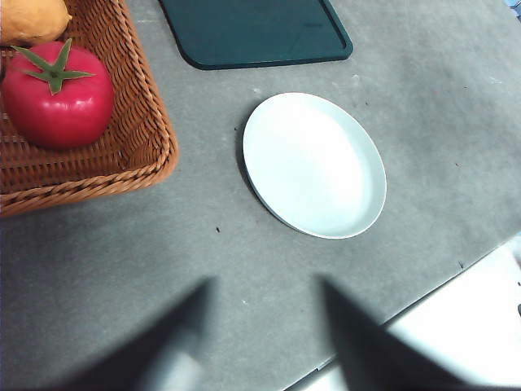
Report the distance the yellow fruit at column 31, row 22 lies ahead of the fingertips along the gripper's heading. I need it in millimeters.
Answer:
232 millimeters along the approach axis.
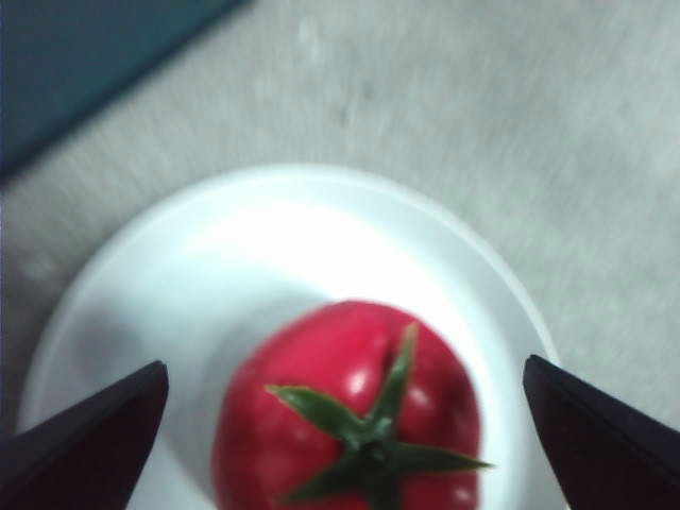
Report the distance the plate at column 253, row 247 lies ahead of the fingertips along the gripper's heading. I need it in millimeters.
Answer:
83 millimeters along the approach axis.
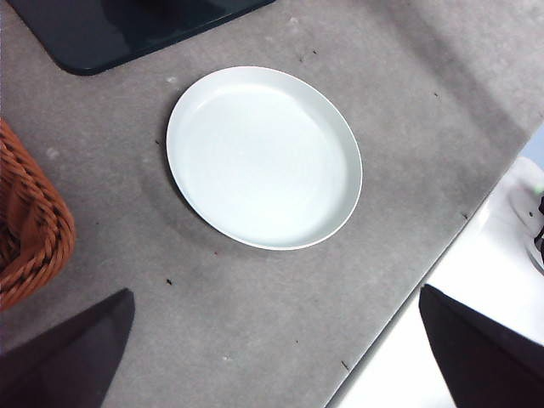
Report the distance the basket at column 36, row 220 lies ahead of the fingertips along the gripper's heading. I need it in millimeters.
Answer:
109 millimeters along the approach axis.
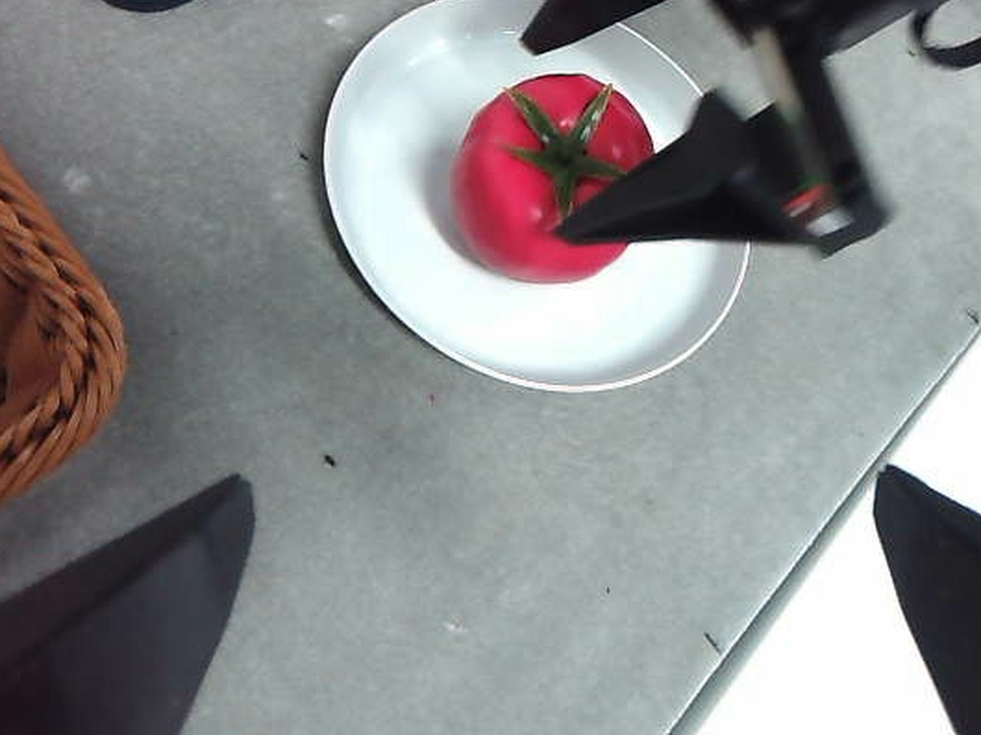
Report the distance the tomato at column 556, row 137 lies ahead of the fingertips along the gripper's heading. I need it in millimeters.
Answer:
207 millimeters along the approach axis.
